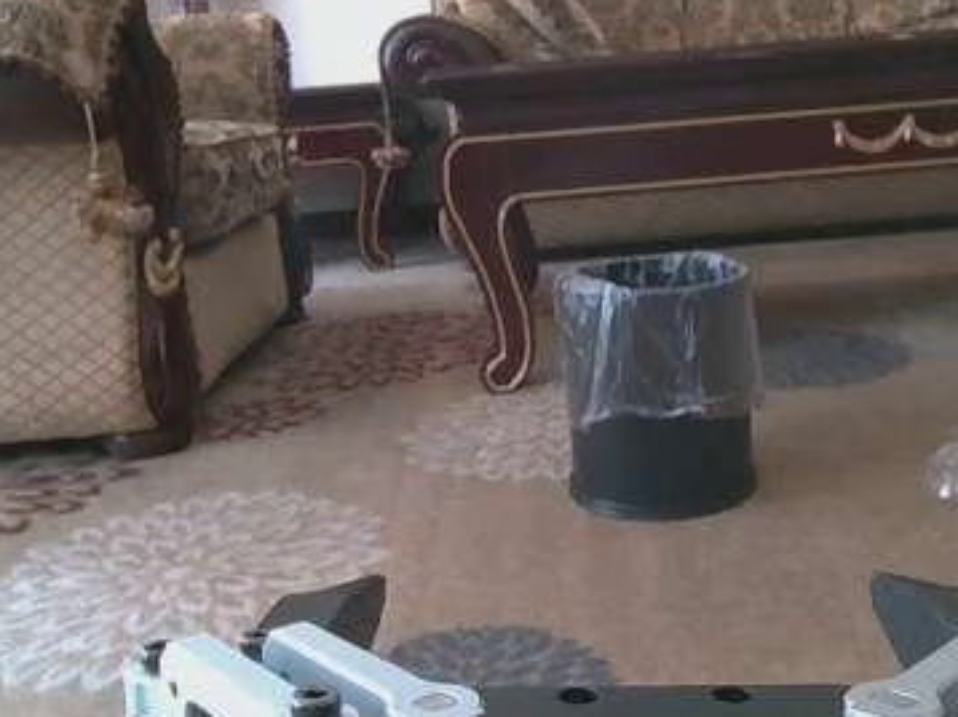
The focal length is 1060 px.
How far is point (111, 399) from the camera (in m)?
1.452
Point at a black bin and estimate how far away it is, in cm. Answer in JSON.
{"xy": [659, 327], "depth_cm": 111.6}
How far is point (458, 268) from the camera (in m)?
2.776
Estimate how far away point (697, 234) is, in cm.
280.7
